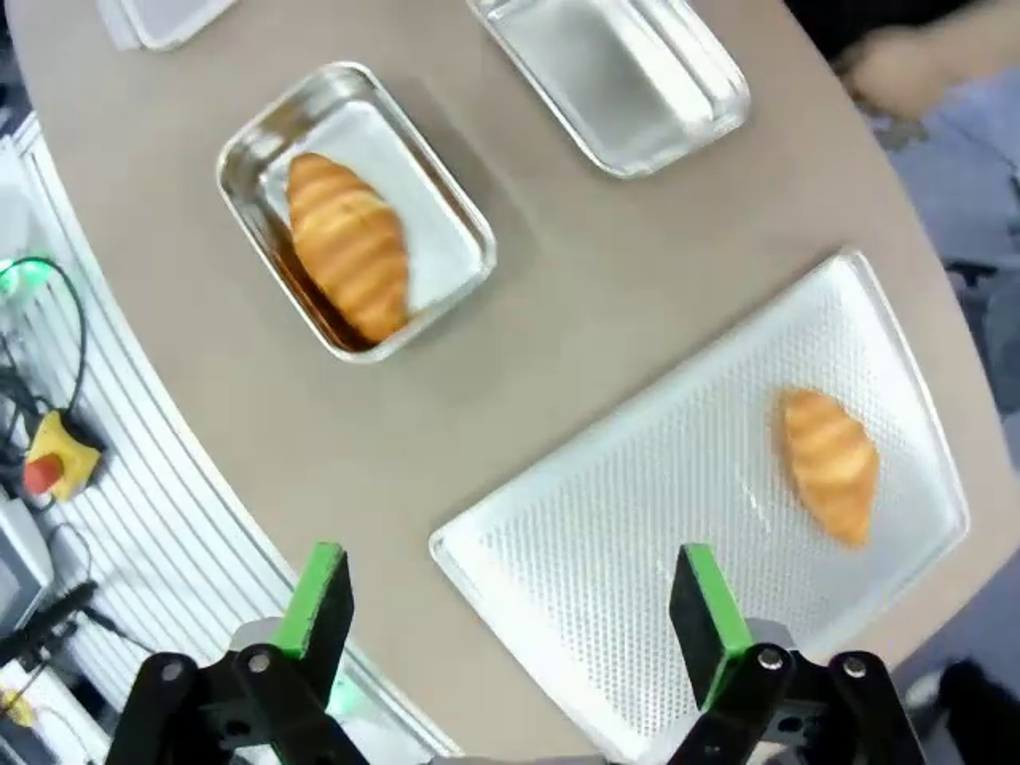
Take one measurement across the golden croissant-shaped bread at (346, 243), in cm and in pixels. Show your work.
Actual size ≈ 7.0 cm
Edges: (309, 275), (390, 207)
Size in pixels = sqrt((390 - 309)^2 + (275 - 207)^2) = 106 px
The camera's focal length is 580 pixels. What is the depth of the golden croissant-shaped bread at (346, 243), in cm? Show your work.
Distance from the camera = focal length * actual size / size in pixels = 580 * 7.0 / 106 = 38.3 cm
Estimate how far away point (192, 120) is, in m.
0.381
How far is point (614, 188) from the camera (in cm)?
38.9
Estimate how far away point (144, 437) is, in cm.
55.7
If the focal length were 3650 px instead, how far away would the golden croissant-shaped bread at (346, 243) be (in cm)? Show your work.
Distance from the camera = focal length * actual size / size in pixels = 3650 * 7.0 / 106 = 241.0 cm
